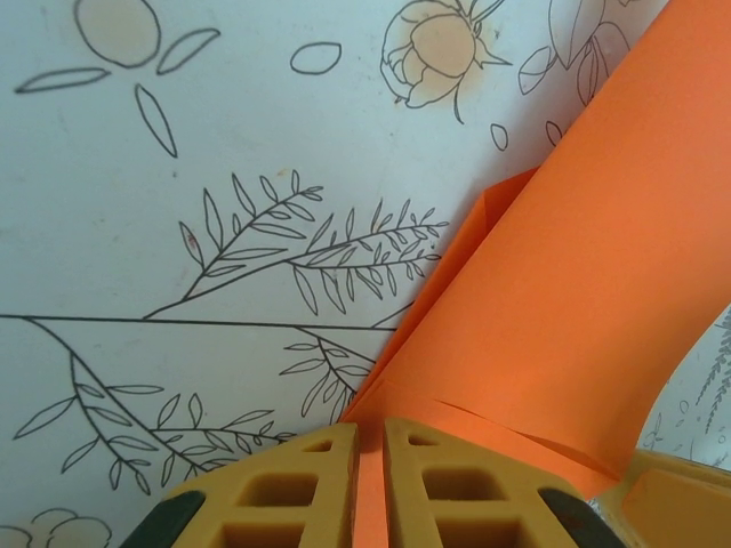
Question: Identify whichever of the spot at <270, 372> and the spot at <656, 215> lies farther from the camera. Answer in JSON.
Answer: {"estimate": "spot at <656, 215>"}

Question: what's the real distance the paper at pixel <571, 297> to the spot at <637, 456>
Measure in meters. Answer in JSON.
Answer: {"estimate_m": 0.070}

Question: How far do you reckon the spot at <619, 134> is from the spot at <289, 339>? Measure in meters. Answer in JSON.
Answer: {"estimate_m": 0.082}

